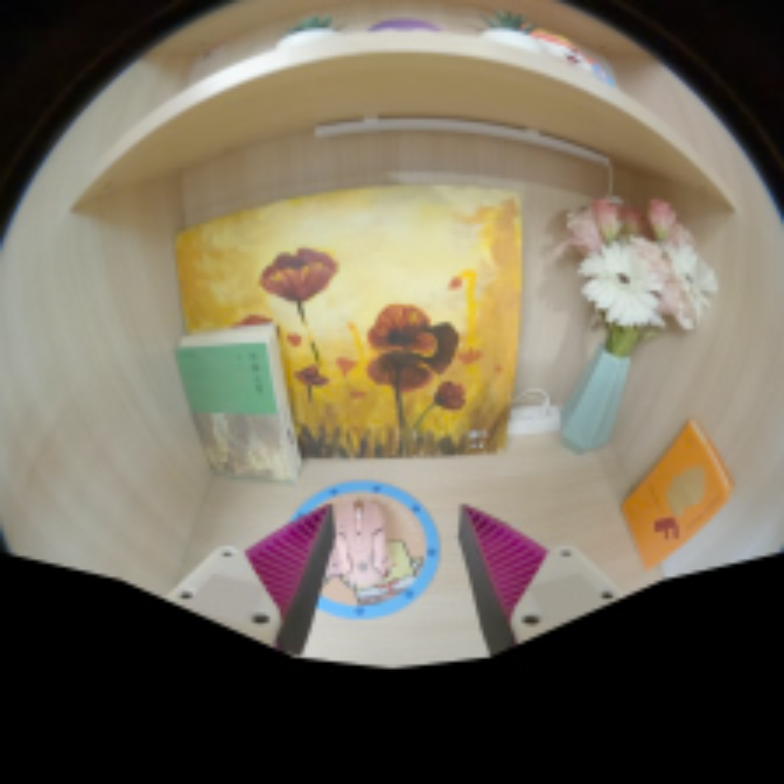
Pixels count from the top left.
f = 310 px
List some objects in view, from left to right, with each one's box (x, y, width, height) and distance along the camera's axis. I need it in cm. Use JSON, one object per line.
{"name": "yellow flower painting", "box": [175, 186, 347, 272], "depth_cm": 38.5}
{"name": "green and white book", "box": [175, 322, 126, 158], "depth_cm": 38.8}
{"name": "purple object", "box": [466, 508, 84, 108], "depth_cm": 9.9}
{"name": "white power strip", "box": [508, 406, 52, 28], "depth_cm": 51.0}
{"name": "light blue vase", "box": [560, 346, 70, 109], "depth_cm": 40.7}

